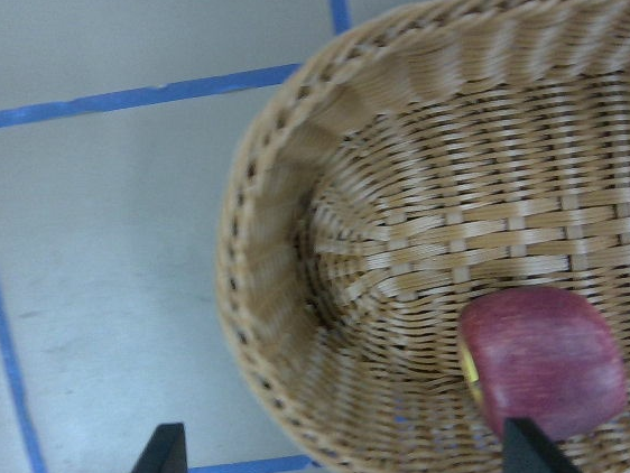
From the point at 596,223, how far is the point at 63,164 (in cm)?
30.8

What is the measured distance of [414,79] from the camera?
0.27 metres

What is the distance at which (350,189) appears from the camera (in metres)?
0.30

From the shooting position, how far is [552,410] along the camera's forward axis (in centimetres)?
23.4

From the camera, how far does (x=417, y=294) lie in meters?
0.30

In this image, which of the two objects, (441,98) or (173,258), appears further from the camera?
(173,258)

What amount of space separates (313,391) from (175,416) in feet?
0.35

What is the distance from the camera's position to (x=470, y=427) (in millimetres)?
286

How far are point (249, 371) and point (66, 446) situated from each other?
0.17 metres

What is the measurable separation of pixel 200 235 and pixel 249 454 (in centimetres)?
14.3

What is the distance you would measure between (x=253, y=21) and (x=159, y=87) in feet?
0.21

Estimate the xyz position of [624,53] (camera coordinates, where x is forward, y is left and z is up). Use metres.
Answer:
(0.273, -0.160, 0.095)

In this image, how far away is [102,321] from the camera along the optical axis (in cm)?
31.7

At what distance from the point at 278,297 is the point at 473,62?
15.6 cm

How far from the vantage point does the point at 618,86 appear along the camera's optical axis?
0.29 metres

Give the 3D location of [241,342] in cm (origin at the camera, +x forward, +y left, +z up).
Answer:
(24.6, 3.5, -5.0)

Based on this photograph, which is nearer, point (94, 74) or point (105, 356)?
point (94, 74)

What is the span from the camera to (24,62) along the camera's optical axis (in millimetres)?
297

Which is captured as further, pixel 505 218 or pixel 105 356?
pixel 105 356

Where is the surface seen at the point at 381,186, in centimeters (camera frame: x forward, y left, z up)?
(29.5, -3.7, 2.8)

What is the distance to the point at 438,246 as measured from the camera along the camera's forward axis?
0.30m
